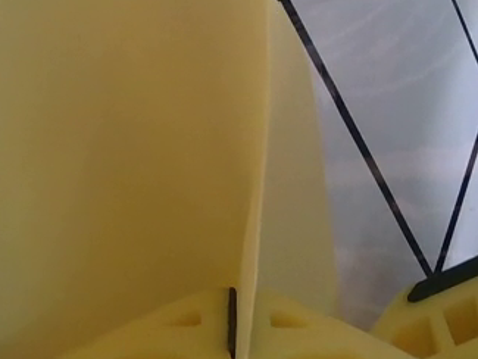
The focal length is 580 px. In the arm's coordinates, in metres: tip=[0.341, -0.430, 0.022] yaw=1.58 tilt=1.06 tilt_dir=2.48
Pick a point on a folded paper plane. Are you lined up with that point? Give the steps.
Folded paper plane: at (11, 46)
Where the gripper would land, going straight down: (193, 317)
Gap right in the image ≈ -0.040 m
Gap up in the image ≈ 0.037 m
Image right, in the arm's axes = (cos(yaw), sin(yaw)) = (cos(1.58), sin(1.58)) = (-0.009, 1.000)
Image up, in the arm's axes = (-sin(yaw), cos(yaw)) = (-1.000, -0.009)
Move = gap right * image right + gap up * image up = -0.040 * (-0.009, 1.000) + 0.037 * (-1.000, -0.009) = (-0.037, -0.040) m
Goal = tip + move = (0.341, -0.430) + (-0.037, -0.040) = (0.304, -0.470) m
Distance to move = sqrt((-0.037)^2 + (-0.040)^2) = 0.054 m
Lined up (within 0.02 m)? 0.054 >= 0.02, so no
